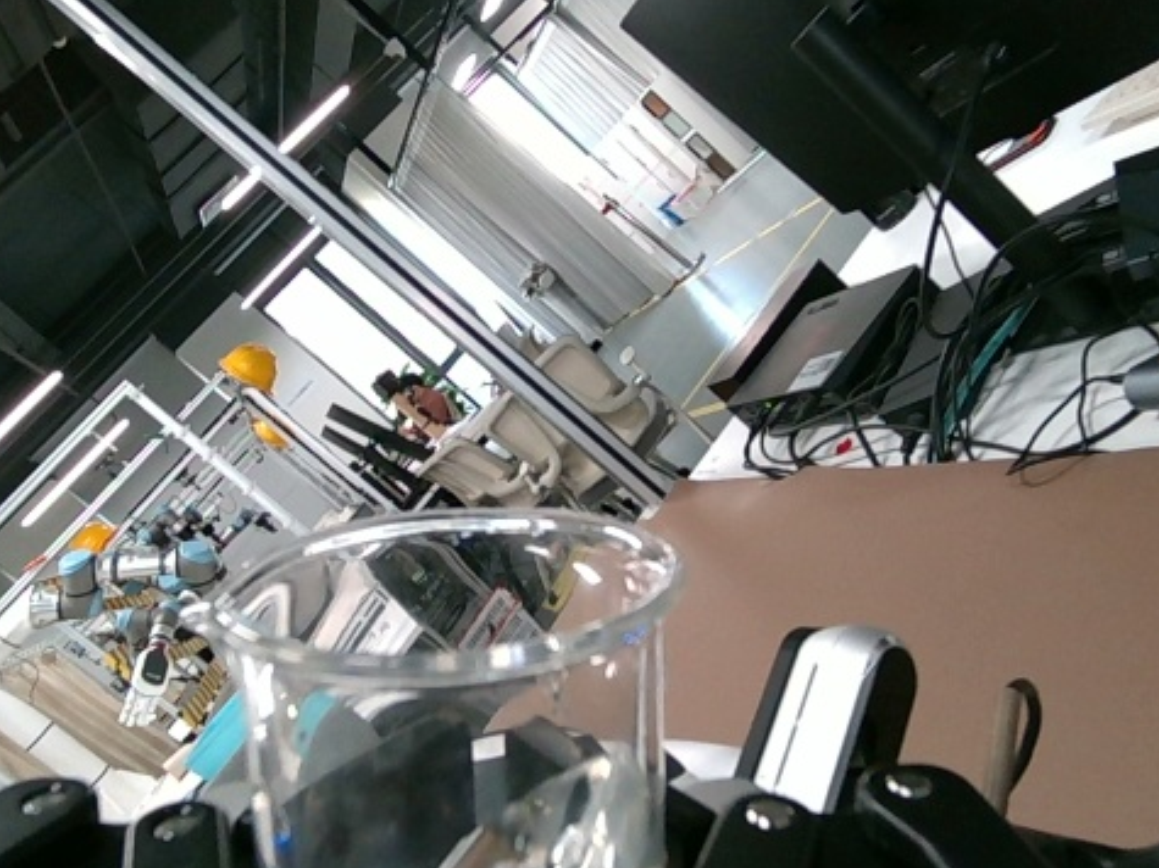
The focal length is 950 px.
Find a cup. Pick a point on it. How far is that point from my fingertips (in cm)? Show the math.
Where the fingertips would meet: pixel (497, 722), depth ≈ 16.4 cm
Cup: pixel (447, 674), depth ≈ 9.0 cm
Forward = object depth - fingertip depth = 9.0 - 16.4 = -7.4 cm
Right of the fingertips ≈ 0.0 cm
Down from the fingertips ≈ -3.2 cm
Distance = sqrt(forward^2 + right^2 + down^2) = sqrt((-7.4)^2 + 0.0^2 + (-3.2)^2) = 8.1 cm
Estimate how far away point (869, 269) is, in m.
1.305
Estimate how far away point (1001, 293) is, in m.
0.802
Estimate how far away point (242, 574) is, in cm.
11.6
